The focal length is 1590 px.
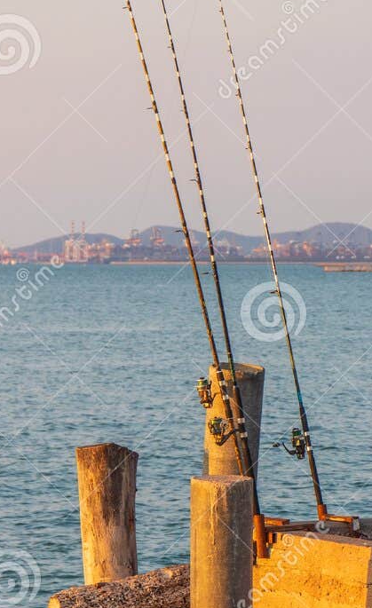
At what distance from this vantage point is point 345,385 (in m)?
74.0

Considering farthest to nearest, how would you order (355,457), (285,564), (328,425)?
1. (328,425)
2. (355,457)
3. (285,564)

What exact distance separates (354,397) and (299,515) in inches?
1220

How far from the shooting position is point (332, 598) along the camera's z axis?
425 inches

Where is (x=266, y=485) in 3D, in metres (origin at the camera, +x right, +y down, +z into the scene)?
(2.25, 5.01, 44.02)

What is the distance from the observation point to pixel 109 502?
1190cm

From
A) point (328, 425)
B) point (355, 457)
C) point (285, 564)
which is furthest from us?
point (328, 425)

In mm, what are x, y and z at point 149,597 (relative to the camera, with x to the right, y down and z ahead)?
(-264, 2142, 11511)

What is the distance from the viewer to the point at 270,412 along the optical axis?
67.4 metres

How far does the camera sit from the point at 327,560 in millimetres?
10847

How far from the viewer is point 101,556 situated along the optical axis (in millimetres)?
11926

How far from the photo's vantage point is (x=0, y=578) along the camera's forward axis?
103 ft

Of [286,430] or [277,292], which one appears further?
[286,430]

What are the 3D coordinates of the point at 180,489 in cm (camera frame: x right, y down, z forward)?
(-13, 486, 4164)

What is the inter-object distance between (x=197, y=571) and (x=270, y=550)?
1754 millimetres

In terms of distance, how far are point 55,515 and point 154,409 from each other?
84.2 feet

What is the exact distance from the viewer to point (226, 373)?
11772mm

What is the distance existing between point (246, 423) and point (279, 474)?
114ft

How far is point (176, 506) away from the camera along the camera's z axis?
127ft

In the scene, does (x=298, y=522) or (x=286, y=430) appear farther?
(x=286, y=430)

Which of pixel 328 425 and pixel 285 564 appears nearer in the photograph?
pixel 285 564

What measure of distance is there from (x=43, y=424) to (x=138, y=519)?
25.3m

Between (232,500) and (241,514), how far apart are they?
116 millimetres
